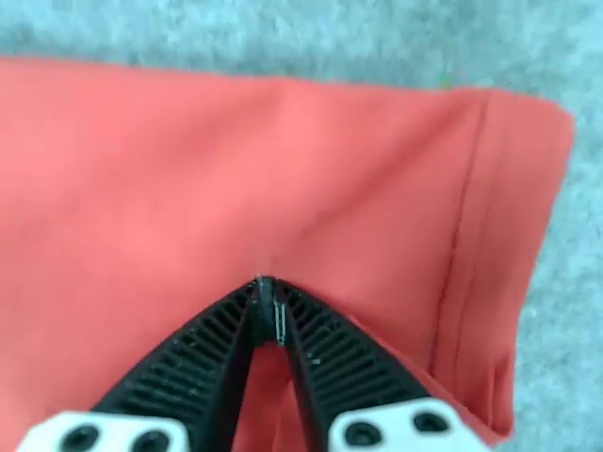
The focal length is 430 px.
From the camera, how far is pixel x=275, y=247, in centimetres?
Maybe 12.7 centimetres.
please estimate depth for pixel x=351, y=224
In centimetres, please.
It's about 12.6 centimetres away.
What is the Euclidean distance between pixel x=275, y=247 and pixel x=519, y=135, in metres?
That's roughly 0.078 metres.
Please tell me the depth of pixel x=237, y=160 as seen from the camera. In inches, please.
I'd say 4.8 inches.
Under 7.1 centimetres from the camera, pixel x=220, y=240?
No.
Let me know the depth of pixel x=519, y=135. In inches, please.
4.9 inches.
